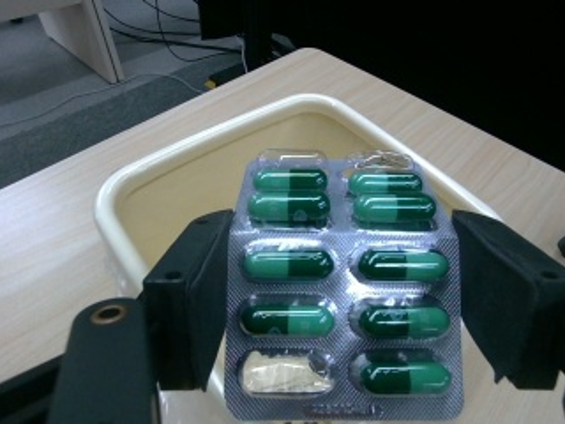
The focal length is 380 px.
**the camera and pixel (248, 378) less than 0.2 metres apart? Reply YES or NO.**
YES

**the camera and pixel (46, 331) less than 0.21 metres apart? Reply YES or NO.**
NO

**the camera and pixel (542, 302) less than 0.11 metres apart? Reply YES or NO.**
YES

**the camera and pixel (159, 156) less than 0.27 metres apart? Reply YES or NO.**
YES

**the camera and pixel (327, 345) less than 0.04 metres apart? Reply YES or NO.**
NO

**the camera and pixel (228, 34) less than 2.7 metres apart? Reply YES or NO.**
YES

